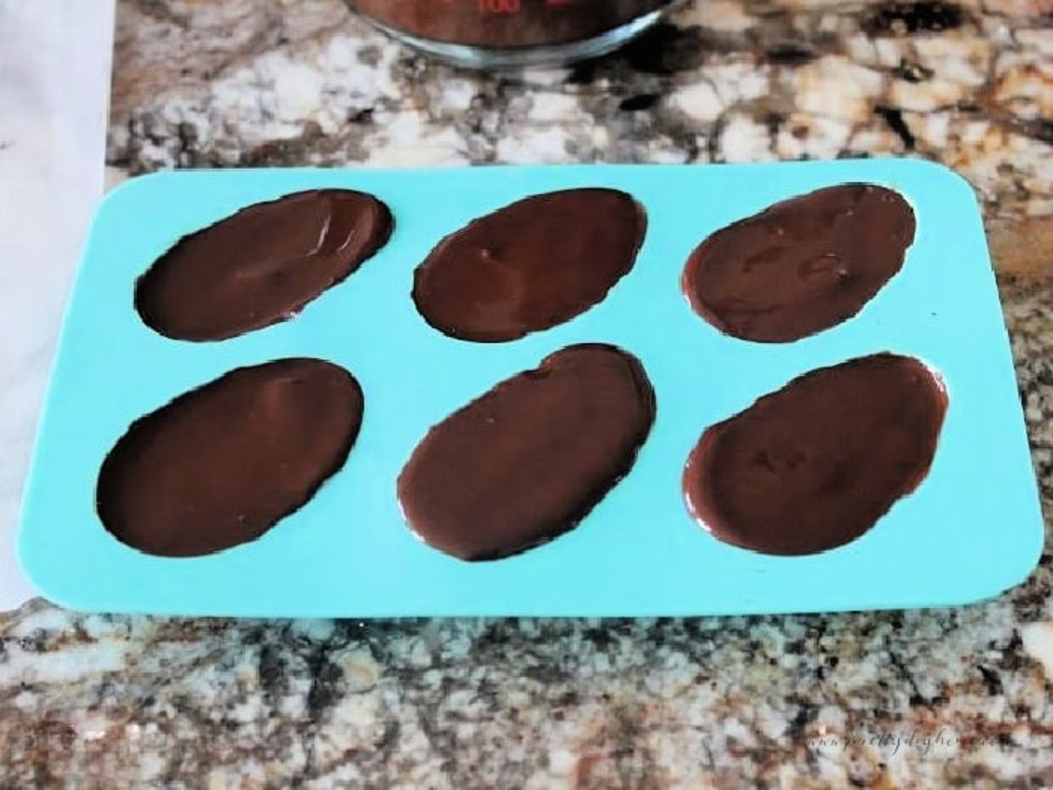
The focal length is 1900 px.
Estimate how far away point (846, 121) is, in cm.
57.5
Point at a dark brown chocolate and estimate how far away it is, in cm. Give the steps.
Position in the image: (229, 458)
Edges: (106, 524), (358, 388)
Size in the image = sqrt((358 - 106)^2 + (524 - 388)^2) = 286 px
Actual size: about 7.2 cm
Distance from the camera = focal length * actual size / size in the image = 1900 * 7.2 / 286 = 47.8 cm
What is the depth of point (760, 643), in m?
0.464
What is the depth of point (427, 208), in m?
0.525
